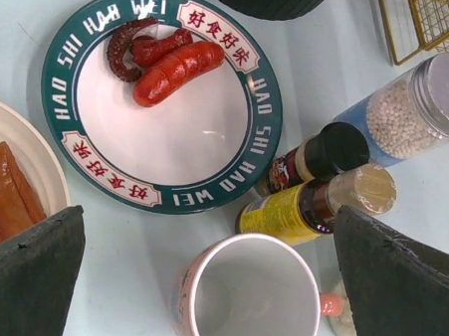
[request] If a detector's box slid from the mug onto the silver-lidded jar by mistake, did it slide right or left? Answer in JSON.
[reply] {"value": "right"}
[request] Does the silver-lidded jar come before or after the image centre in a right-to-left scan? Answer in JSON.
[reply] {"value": "before"}
